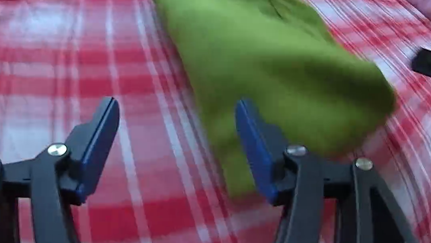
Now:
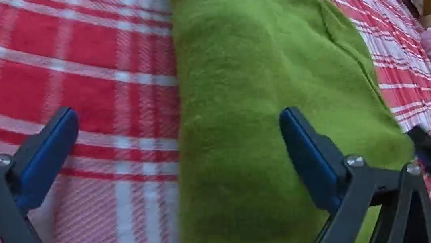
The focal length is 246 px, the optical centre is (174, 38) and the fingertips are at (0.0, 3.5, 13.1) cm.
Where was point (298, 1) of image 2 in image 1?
[252, 1]
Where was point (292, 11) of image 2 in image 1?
[249, 8]
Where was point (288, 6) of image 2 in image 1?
[246, 6]
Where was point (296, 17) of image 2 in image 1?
[252, 12]
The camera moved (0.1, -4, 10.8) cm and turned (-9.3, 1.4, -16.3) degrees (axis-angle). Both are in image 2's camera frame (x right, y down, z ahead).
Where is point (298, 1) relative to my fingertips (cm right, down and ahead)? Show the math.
In image 1: (252, 1)
Lens distortion: too large to triangulate
Depth by eye ≈ 22.9 cm
Right of the camera ≈ 12.8 cm
Down from the camera ≈ -3.9 cm
From the fingertips = (right, down, depth) − fingertips = (12.8, -3.9, 22.9) − (0.0, 3.5, 13.1) = (12.8, -7.4, 9.8) cm
Between the fingers? no
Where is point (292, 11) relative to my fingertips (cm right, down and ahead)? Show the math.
In image 1: (249, 8)
Lens distortion: too large to triangulate
Depth by eye ≈ 21.7 cm
Right of the camera ≈ 11.3 cm
Down from the camera ≈ -2.7 cm
From the fingertips = (right, down, depth) − fingertips = (11.3, -2.7, 21.7) − (0.0, 3.5, 13.1) = (11.3, -6.2, 8.6) cm
Between the fingers? no
